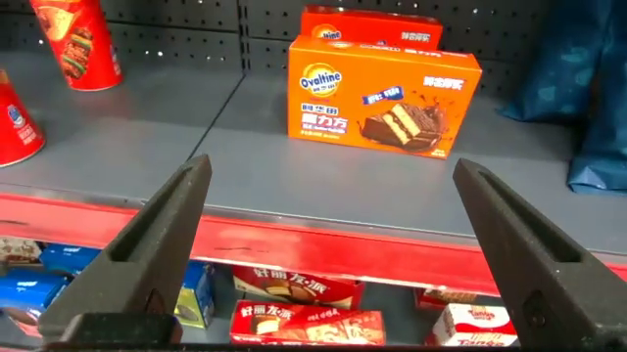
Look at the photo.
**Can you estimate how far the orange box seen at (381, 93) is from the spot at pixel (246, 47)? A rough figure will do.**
227 millimetres

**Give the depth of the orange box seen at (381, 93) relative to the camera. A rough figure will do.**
273 millimetres

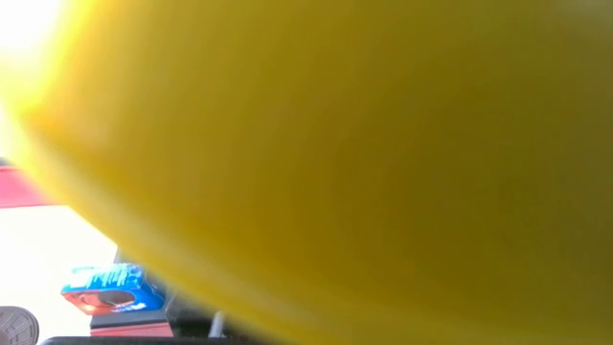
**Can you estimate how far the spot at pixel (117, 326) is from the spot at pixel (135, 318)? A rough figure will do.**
29 millimetres

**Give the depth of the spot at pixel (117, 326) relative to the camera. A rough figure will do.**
515 millimetres

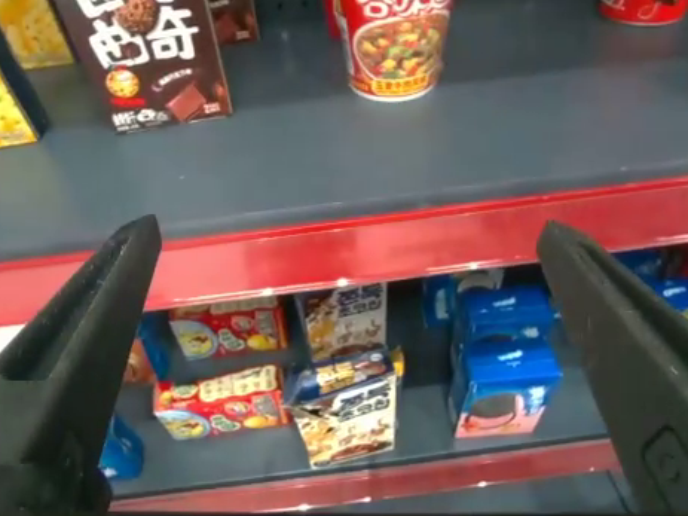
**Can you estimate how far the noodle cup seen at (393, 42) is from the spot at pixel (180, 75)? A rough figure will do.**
141 millimetres

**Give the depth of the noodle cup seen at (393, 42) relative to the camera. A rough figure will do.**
314 millimetres

